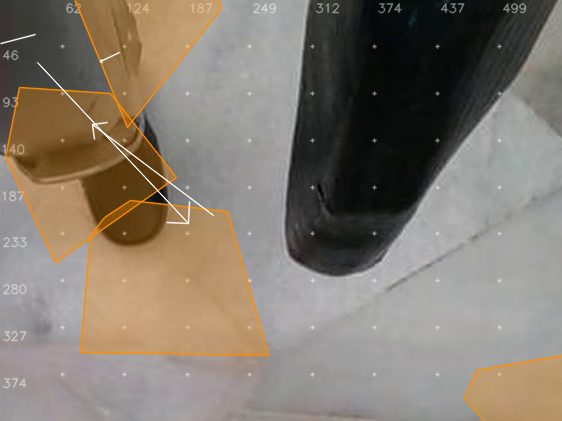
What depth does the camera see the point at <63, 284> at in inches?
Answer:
24.4 inches
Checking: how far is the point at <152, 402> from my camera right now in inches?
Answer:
24.4 inches
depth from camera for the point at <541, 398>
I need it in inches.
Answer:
26.3 inches
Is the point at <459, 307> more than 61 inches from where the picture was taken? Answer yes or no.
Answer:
no
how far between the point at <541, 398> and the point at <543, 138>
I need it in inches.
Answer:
9.1 inches
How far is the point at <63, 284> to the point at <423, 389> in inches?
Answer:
13.1 inches
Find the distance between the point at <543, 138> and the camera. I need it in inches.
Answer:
27.3 inches
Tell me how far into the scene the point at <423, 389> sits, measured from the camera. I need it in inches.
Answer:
25.8 inches
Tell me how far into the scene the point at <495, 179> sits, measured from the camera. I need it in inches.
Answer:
26.8 inches
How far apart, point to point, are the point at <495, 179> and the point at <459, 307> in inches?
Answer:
4.6 inches
